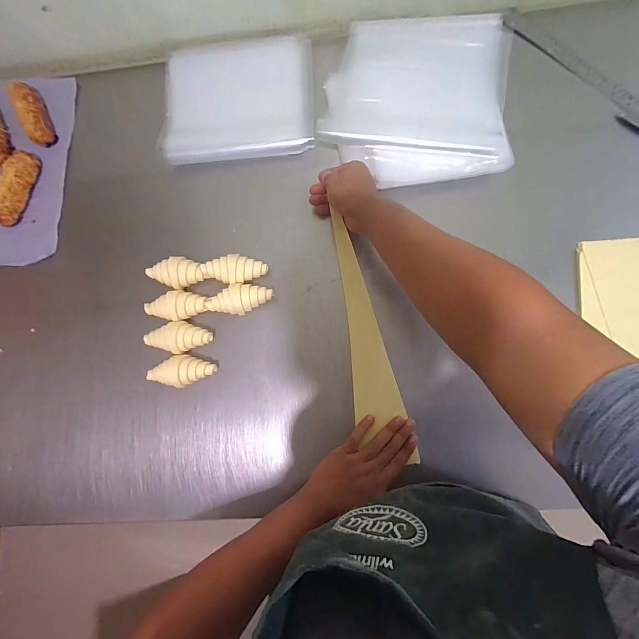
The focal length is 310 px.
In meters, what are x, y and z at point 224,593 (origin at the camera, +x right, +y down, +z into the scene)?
(-0.100, 0.289, 0.327)

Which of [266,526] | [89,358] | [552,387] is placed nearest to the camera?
[552,387]

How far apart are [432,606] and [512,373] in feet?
0.607

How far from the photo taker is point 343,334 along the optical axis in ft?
1.577

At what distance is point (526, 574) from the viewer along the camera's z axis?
0.676ft

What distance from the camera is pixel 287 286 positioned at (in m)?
0.503

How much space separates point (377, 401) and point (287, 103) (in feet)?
1.721

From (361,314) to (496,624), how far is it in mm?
354

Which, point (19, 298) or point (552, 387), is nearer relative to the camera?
point (552, 387)

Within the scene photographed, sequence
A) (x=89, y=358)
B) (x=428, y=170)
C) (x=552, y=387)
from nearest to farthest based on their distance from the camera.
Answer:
(x=552, y=387) < (x=428, y=170) < (x=89, y=358)

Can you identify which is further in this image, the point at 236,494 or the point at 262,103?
the point at 262,103

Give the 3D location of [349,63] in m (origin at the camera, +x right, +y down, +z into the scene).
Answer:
(0.048, -0.416, 0.504)

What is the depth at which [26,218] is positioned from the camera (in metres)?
0.555

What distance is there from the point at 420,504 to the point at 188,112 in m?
0.676

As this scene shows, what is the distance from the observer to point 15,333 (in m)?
0.521

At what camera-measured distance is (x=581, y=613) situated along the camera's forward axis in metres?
0.166

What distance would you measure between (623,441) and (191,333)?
0.472 meters

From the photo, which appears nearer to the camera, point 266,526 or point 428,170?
point 266,526

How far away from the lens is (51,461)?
492 mm

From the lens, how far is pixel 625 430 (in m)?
0.194

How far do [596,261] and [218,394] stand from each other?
23.73 inches

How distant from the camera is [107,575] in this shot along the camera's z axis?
164.2 cm

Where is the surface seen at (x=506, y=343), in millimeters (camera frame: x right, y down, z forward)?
(168, 22, 277)
